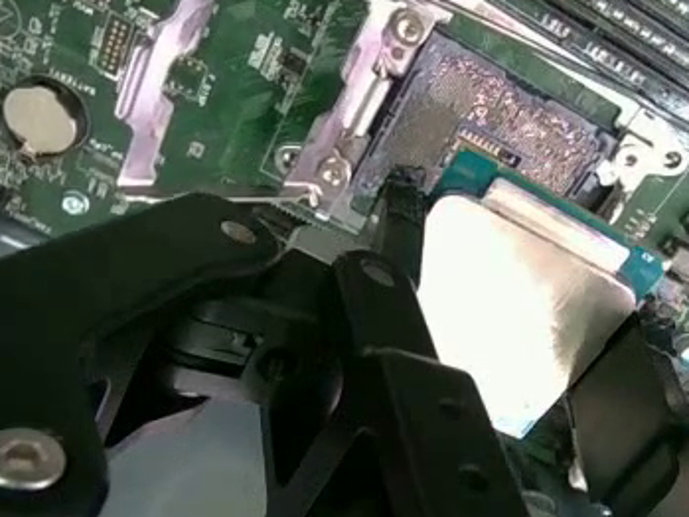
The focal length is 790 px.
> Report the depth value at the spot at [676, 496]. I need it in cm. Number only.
10.4
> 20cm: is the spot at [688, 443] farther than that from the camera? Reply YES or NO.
NO
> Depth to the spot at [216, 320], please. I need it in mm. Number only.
101
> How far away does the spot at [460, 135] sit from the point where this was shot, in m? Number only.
0.218
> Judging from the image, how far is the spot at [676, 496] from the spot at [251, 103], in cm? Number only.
16.3
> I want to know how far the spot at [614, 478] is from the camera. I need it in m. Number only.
0.125
